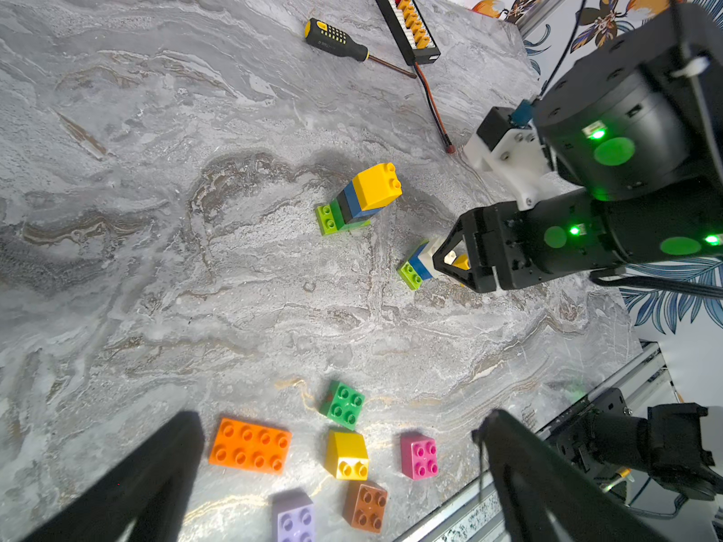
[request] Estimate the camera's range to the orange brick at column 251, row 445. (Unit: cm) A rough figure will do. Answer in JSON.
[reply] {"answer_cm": 26}
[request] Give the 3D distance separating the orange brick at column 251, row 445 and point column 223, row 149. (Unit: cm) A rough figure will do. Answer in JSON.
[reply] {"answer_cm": 27}
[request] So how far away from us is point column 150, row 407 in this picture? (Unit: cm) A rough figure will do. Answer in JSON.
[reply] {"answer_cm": 24}
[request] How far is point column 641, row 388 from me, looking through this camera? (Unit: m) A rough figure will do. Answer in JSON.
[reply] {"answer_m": 0.59}
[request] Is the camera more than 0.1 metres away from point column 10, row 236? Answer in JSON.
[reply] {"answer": true}
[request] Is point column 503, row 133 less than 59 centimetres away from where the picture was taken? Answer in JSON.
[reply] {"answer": true}
